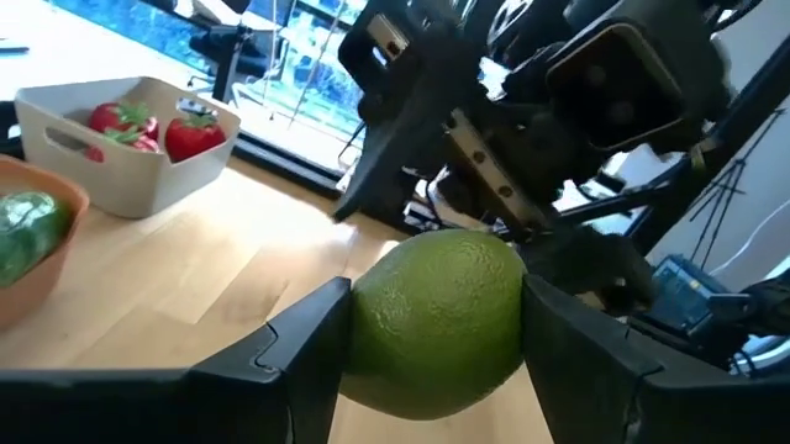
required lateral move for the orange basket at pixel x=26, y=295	left
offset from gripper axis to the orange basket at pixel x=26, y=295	0.261 m left and 0.079 m down
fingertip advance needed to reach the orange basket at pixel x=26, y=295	0.137 m
